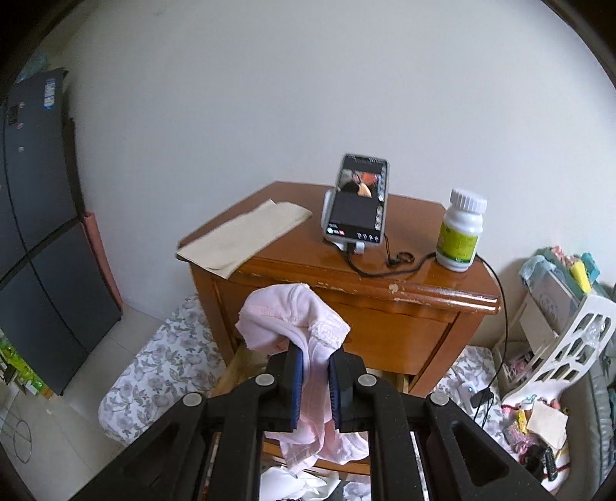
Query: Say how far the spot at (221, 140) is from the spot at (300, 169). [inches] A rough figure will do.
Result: 11 inches
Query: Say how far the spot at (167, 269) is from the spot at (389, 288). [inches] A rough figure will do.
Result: 44 inches
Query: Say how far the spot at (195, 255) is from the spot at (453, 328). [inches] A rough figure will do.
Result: 15 inches
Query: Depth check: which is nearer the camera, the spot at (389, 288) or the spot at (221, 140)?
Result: The spot at (389, 288)
